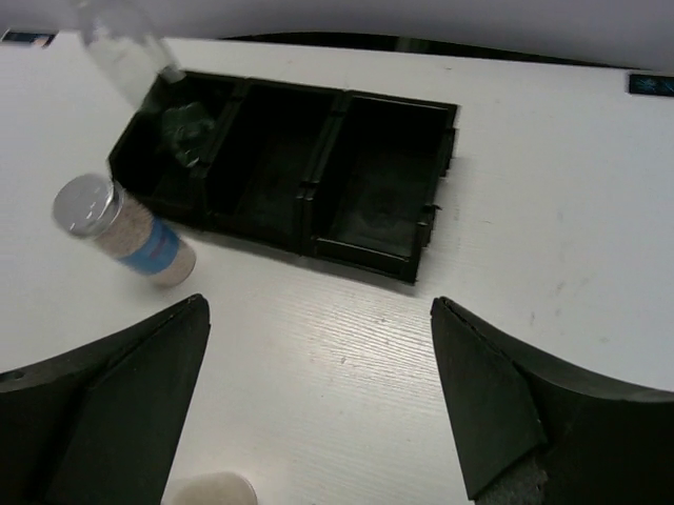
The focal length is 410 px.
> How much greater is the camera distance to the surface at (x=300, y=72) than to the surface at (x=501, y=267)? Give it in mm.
by 150 millimeters
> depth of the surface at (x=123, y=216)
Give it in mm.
It's roughly 363 millimeters from the lens.
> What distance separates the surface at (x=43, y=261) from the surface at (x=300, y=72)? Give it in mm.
About 418 millimeters apart.
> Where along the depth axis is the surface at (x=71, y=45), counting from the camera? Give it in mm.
Around 681 millimeters.
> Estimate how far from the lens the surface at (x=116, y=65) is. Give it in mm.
That's 381 millimeters.
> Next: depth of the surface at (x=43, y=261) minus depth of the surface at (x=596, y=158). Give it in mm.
The gap is 70 millimeters.
